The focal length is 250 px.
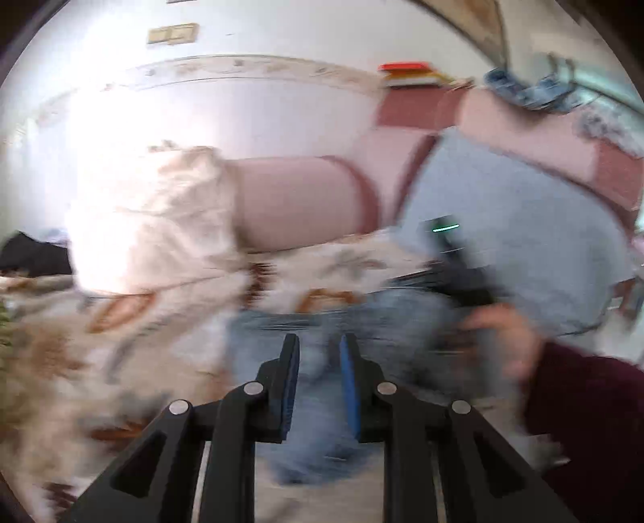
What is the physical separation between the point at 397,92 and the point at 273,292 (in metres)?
0.89

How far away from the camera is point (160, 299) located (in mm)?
380

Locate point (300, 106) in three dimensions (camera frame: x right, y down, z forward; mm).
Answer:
(-62, -585, 706)

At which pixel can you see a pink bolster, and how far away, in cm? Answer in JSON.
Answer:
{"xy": [298, 201], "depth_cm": 58.5}

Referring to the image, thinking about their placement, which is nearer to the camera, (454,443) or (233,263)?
(454,443)

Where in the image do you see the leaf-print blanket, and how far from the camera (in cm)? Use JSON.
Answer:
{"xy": [133, 334], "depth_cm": 29.6}

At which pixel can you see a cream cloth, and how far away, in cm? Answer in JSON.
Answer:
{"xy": [153, 217], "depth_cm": 36.8}

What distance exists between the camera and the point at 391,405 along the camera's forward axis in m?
0.07

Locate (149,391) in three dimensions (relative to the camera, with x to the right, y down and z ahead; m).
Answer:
(-0.203, 0.138, 0.224)

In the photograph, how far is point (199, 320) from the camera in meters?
0.34

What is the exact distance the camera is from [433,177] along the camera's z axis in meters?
0.58

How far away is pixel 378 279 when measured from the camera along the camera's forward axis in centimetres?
48.0

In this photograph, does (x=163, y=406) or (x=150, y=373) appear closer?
(x=163, y=406)

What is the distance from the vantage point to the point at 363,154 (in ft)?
2.68

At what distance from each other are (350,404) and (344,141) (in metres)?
0.95

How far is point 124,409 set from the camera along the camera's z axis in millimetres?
191

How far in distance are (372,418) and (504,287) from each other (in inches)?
21.49

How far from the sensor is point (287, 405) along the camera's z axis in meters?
0.08

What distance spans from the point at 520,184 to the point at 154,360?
76.2 centimetres

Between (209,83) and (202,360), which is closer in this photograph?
(202,360)

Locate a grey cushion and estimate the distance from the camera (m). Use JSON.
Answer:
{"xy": [515, 209], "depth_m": 0.411}

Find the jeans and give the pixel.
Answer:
(314, 334)
